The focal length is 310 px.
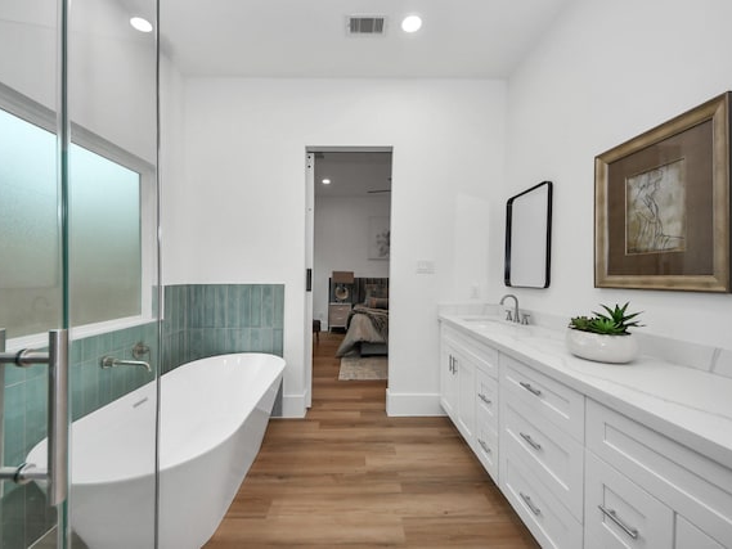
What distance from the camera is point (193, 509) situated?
1.17 metres

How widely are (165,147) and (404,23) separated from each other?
185 centimetres

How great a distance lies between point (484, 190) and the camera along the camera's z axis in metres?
2.61

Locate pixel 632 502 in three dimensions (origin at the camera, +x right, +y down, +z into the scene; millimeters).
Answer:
(710, 608, 847)

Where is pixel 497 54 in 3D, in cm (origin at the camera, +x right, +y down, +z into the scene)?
(96, -162, 230)

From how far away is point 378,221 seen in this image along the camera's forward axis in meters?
6.52

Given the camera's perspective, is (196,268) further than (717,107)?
Yes

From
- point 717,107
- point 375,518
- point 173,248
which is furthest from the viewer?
point 173,248

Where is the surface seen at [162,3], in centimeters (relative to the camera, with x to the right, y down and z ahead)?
(-121, -161, 177)

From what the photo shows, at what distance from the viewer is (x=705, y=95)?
115 centimetres

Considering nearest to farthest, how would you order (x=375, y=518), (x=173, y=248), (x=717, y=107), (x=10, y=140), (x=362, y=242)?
(x=10, y=140) → (x=717, y=107) → (x=375, y=518) → (x=173, y=248) → (x=362, y=242)

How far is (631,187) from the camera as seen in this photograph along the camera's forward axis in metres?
1.45

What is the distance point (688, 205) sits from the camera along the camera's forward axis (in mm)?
1194

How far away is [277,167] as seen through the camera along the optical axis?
2.51 metres

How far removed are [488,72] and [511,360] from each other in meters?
2.30

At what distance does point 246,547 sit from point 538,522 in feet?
4.02

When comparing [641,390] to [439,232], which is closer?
[641,390]

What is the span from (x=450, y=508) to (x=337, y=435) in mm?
906

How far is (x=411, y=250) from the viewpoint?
258 centimetres

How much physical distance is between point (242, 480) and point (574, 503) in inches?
62.0

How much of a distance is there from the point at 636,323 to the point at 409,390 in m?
1.69

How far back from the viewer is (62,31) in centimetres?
55

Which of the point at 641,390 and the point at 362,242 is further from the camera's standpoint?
the point at 362,242
